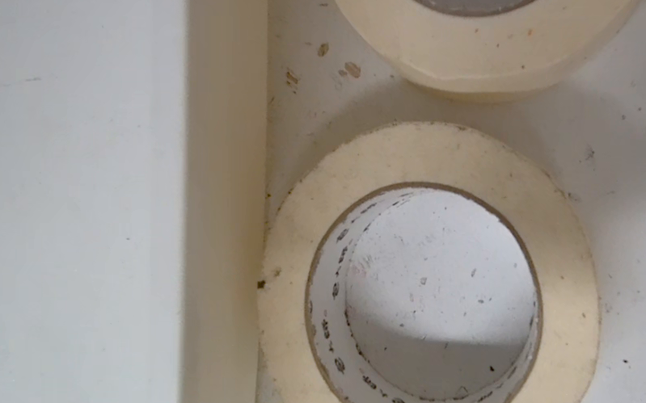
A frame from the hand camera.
What distance is there between point (129, 365) and the roll located at (567, 321)?
Answer:
Approximately 187 mm
